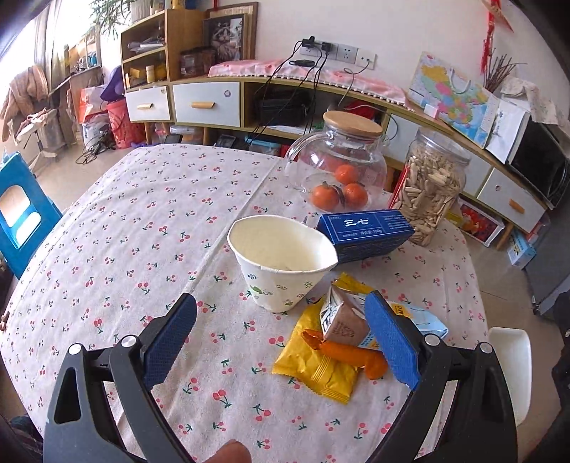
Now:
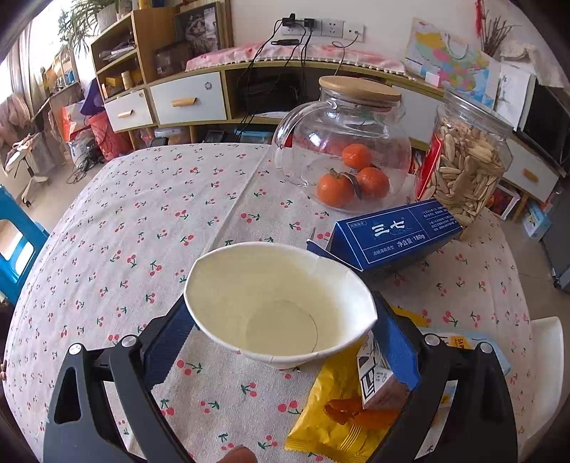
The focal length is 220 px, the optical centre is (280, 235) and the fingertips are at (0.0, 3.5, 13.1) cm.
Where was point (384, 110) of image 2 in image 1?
[368, 142]
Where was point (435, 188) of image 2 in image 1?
[401, 203]
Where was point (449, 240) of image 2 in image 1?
[405, 240]
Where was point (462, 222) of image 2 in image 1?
[421, 230]
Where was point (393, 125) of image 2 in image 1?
[374, 154]
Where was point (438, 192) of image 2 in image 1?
[403, 206]
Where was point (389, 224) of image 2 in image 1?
[357, 220]
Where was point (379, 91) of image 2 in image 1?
[365, 129]
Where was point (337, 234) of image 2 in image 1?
[321, 222]
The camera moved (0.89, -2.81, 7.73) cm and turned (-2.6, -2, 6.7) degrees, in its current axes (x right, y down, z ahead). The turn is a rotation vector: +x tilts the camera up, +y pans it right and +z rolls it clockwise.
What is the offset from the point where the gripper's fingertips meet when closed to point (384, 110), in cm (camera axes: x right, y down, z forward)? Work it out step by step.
Same point in image 1: (368, 142)
Lens distortion: too large to triangulate
Depth by eye: about 16.1 cm
Right of the camera: about 9.5 cm
Down from the camera: about -11.5 cm
From the fingertips = (right, down, depth) - fingertips = (9.5, -11.5, 16.1) - (0.0, 3.5, 13.1) = (9.5, -15.0, 3.0) cm
Between the fingers? no
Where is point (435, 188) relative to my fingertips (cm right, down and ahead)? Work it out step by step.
Same point in image 1: (401, 203)
Lens distortion: too large to triangulate
Depth by eye: about 18.2 cm
Right of the camera: about 16.0 cm
Down from the camera: about -4.8 cm
From the fingertips = (right, down, depth) - fingertips = (16.0, -4.8, 18.2) - (0.0, 3.5, 13.1) = (16.0, -8.3, 5.1) cm
Between the fingers? no
